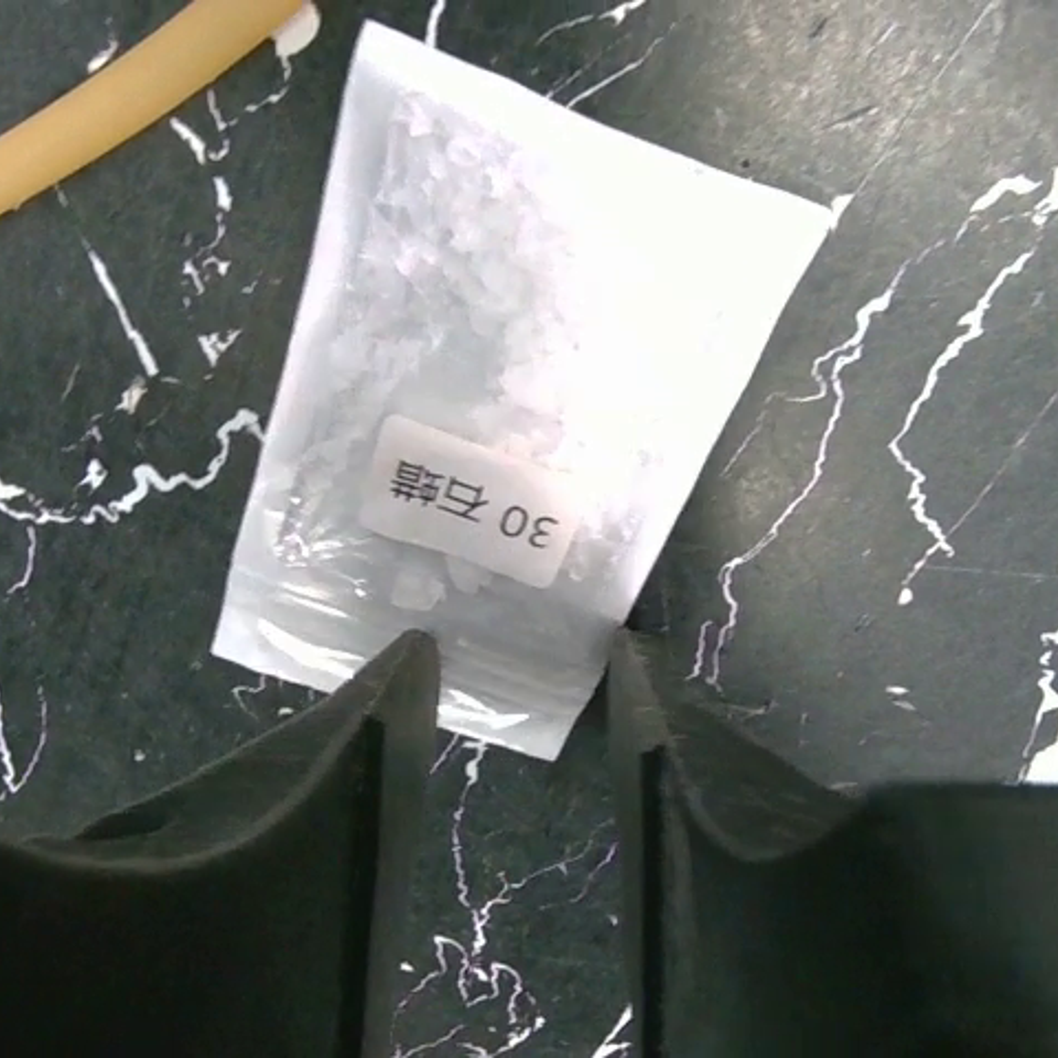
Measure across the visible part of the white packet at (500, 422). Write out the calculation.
Physical size ≈ 5.9 cm
Edges: (291, 337), (684, 498)
Size in the image = √((684 - 291)² + (498 - 337)²) = 425 px
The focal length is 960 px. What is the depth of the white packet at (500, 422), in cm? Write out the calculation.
Depth = focal length × physical size / size in the image = 960 × 5.9 / 425 = 13.3 cm
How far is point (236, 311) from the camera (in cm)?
12.7
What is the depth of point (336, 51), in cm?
11.1
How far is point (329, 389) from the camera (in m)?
0.130
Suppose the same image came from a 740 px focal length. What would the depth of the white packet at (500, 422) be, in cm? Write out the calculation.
Depth = focal length × physical size / size in the image = 740 × 5.9 / 425 = 10.3 cm
